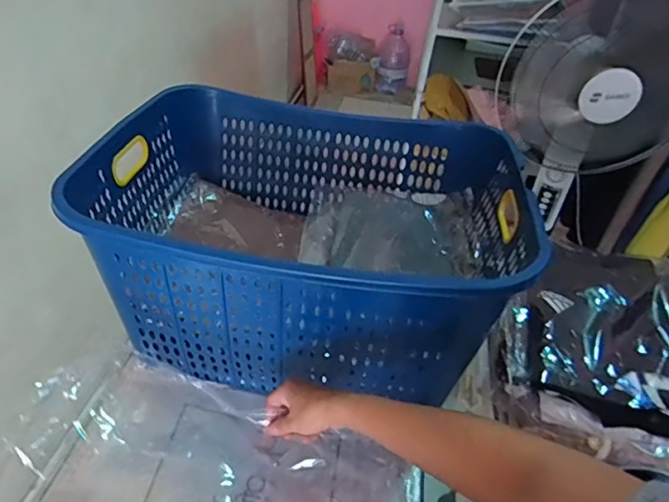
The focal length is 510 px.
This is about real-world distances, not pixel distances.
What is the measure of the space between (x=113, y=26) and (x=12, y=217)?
0.55 m

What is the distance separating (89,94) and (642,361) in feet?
3.96

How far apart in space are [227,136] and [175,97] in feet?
0.38

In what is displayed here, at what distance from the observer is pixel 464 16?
4.798 feet

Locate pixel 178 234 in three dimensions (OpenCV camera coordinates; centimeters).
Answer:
(-25.4, -2.8, 81.3)

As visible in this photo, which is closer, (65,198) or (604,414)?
(65,198)

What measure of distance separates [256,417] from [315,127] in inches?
19.24

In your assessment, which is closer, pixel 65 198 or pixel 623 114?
pixel 65 198

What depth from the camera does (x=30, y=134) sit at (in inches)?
40.71

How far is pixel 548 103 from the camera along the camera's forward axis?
141.9 centimetres

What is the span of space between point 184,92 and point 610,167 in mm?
1216

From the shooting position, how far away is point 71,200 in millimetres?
575

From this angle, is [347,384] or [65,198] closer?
[65,198]

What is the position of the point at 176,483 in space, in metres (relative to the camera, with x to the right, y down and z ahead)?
(-0.193, 0.284, 0.610)

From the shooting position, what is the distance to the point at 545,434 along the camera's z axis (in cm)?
68.2

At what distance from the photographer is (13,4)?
3.150 ft

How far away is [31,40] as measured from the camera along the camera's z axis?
1012 mm

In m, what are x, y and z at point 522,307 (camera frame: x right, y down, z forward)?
(0.272, 0.082, 0.746)

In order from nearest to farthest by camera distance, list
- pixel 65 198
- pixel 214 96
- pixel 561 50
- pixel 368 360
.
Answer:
pixel 65 198 → pixel 368 360 → pixel 214 96 → pixel 561 50

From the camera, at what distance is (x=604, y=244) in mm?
1750

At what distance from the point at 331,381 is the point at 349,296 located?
18.7 cm

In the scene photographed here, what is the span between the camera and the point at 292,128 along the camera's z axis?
0.86m

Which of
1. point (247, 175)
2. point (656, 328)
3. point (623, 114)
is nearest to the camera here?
point (656, 328)
